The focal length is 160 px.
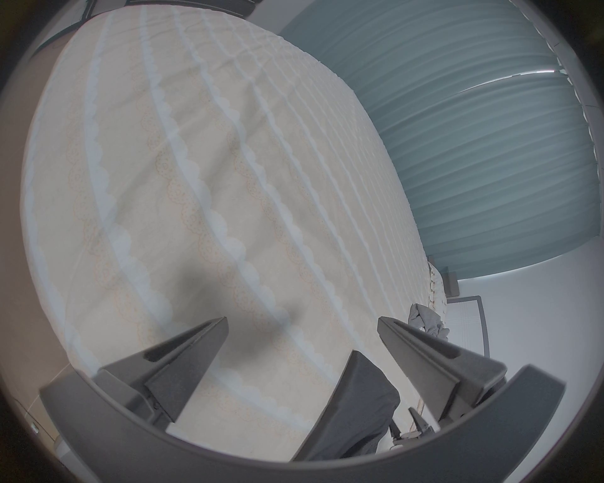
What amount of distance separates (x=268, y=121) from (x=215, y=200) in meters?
0.159

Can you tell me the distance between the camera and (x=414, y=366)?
0.170ft

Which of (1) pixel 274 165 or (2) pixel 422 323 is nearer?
(1) pixel 274 165

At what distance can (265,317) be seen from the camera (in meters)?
0.148

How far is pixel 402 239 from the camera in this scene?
0.604m

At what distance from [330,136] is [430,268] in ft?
4.553

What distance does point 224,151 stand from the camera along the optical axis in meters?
0.151

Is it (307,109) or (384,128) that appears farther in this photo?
(384,128)

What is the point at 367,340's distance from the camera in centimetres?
26.5

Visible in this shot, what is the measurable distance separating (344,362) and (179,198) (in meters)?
0.296

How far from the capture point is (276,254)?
0.567 feet

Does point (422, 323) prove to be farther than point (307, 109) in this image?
Yes

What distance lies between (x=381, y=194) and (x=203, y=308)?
0.570 meters

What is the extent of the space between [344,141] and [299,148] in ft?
0.732

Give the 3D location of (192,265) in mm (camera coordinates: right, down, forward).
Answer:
(-85, 19, 114)

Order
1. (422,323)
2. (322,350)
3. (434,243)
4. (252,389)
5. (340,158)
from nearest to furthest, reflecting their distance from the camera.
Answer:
(252,389) < (322,350) < (340,158) < (422,323) < (434,243)

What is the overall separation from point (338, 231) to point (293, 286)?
129 mm

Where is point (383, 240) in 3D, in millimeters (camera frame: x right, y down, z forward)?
(228, -2, 420)

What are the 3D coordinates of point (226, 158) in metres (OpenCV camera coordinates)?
(-0.078, -0.087, 0.152)

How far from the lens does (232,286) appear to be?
0.134 meters

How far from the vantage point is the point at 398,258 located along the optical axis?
1.645ft

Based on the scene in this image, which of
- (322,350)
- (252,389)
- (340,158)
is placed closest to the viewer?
(252,389)

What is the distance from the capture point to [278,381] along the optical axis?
137mm
